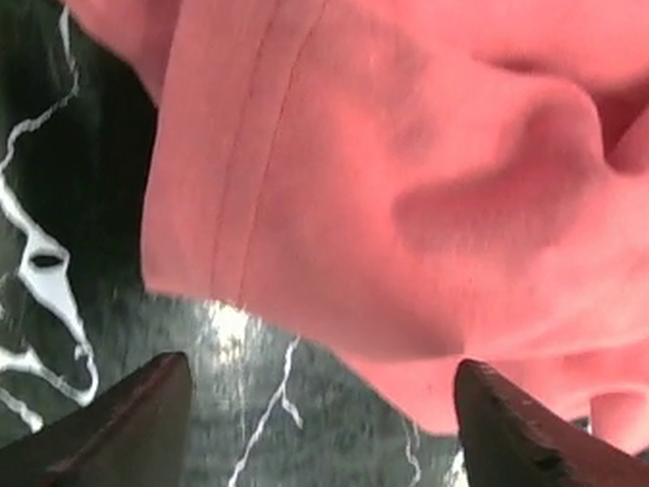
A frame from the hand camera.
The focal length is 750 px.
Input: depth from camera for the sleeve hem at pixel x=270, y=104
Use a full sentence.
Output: From where the picture was taken, the sleeve hem at pixel x=270, y=104 is about 13.4 centimeters away.
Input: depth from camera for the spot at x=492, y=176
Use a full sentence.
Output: From where the picture was taken, the spot at x=492, y=176 is about 13.8 centimeters away.
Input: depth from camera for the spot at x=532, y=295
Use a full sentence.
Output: From where the picture was taken, the spot at x=532, y=295 is about 13.7 centimeters away.
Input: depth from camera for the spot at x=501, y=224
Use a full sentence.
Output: From where the picture was taken, the spot at x=501, y=224 is about 13.6 centimeters away.
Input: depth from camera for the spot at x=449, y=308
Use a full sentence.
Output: From where the picture was taken, the spot at x=449, y=308 is about 13.9 centimeters away.
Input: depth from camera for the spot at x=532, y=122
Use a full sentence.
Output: From where the picture was taken, the spot at x=532, y=122 is about 13.7 centimeters away.
